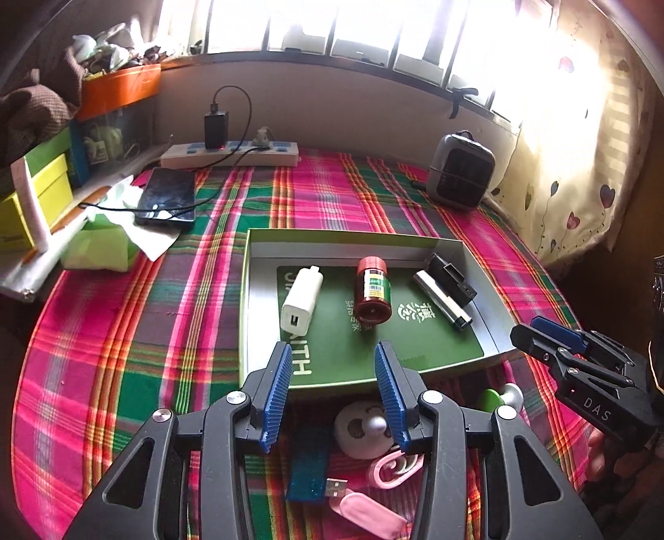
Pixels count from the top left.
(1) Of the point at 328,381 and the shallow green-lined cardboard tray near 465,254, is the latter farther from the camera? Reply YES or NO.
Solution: YES
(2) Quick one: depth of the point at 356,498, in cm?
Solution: Roughly 10.1 centimetres from the viewpoint.
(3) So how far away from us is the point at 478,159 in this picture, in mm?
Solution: Close to 352 millimetres.
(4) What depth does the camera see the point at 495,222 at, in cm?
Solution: Somewhere near 44.8 centimetres.
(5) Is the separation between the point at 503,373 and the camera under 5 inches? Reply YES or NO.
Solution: NO
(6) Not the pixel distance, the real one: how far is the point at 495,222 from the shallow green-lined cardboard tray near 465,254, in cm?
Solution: Around 27.6 centimetres, point to point.
